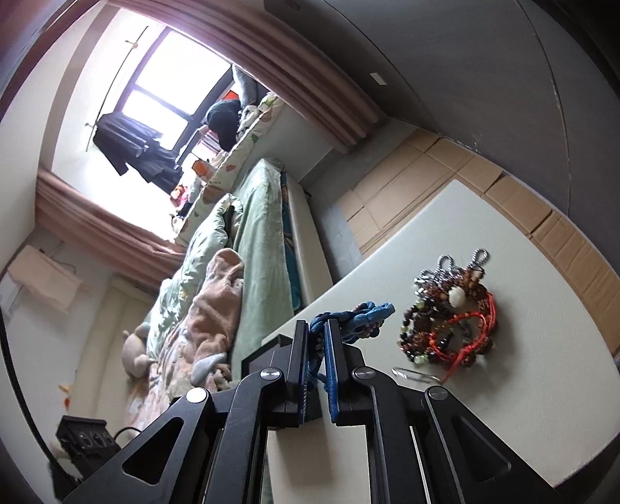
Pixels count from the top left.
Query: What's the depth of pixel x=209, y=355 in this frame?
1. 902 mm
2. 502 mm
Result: 2. 502 mm
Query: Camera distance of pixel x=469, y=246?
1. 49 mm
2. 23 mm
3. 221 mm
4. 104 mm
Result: 3. 221 mm
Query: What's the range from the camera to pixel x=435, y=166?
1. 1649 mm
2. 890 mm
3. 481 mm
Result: 2. 890 mm
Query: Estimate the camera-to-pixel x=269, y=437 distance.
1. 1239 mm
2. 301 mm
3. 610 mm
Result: 2. 301 mm
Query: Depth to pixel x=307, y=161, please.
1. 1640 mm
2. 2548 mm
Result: 1. 1640 mm
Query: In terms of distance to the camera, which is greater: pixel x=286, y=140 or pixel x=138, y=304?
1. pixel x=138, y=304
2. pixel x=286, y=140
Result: 1. pixel x=138, y=304
